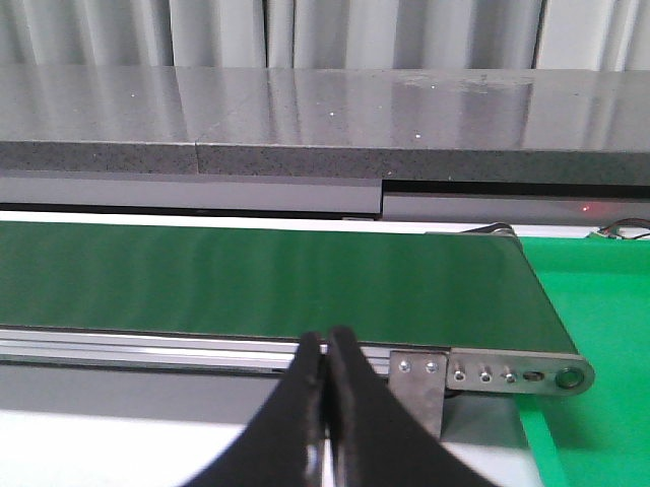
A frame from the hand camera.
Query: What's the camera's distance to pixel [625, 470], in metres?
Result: ~0.295 metres
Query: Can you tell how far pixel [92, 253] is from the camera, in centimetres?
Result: ~39.7 centimetres
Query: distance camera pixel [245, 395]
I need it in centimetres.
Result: ~35.7 centimetres
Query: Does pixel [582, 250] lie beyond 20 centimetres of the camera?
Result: Yes
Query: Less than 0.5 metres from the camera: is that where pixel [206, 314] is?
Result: Yes
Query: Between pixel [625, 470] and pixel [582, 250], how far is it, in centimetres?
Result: ~24.0 centimetres
